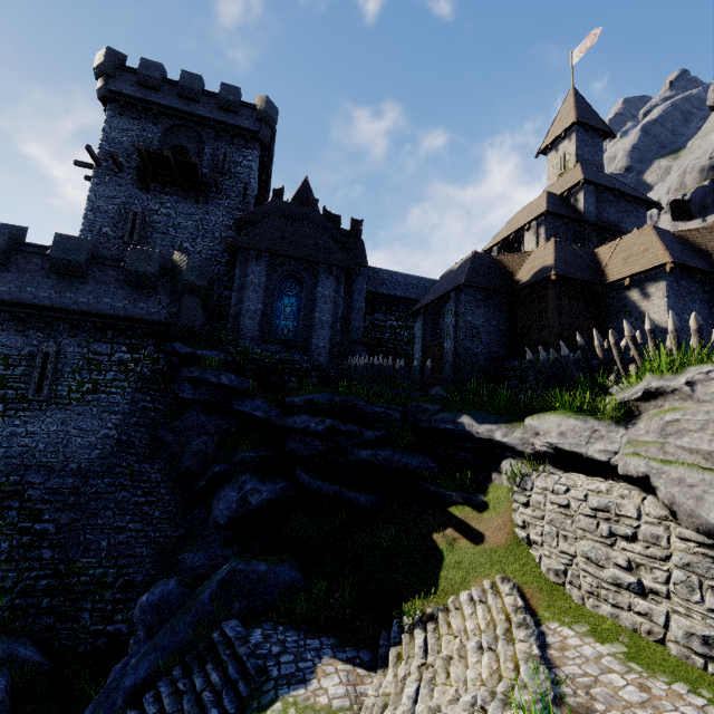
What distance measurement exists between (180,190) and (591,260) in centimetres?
2604

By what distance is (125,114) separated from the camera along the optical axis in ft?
78.6

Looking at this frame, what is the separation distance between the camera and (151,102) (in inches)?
949

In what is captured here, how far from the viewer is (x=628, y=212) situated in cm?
2488

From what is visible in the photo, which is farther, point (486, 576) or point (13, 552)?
point (13, 552)

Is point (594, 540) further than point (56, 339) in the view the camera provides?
No

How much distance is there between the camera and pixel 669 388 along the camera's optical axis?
7.61 meters

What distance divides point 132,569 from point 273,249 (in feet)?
53.7

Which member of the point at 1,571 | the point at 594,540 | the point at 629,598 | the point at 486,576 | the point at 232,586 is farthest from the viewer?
the point at 1,571

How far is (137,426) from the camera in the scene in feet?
55.0

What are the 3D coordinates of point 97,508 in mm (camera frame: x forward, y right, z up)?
(15641, -11364, -6623)

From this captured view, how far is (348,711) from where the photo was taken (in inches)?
281

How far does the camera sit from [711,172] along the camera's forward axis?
64000 millimetres

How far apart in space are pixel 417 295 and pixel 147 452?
88.5 feet

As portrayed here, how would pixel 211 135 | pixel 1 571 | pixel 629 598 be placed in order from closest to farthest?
pixel 629 598 → pixel 1 571 → pixel 211 135

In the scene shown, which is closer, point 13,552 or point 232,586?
point 232,586

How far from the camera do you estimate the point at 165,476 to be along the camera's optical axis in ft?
54.0

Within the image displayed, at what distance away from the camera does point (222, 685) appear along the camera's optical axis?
320 inches

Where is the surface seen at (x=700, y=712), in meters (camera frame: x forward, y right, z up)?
(5.39, 5.18, -5.36)

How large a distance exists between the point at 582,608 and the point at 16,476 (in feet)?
68.0

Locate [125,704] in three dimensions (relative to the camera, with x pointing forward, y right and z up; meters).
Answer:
(8.72, -5.65, -8.49)

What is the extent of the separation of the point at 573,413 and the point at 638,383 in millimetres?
1610

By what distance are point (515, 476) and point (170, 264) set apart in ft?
76.9
